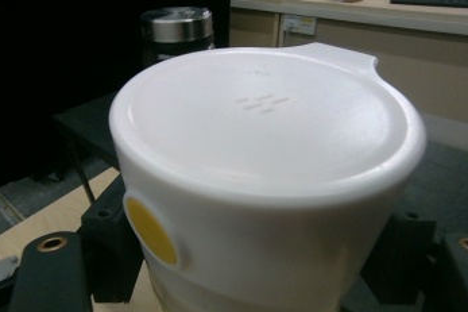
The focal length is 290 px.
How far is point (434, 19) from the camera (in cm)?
115.1
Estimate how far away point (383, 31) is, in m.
1.297
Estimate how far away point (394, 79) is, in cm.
136.6
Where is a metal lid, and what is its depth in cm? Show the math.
Location: (177, 23)
Edges: (142, 27), (211, 22)
Apparent span = sqrt((211 - 142)^2 + (27 - 22)^2) = 69 px
True span ≈ 4.5 cm
Depth = focal length * true span / apparent span = 290 * 4.5 / 69 = 18.9 cm
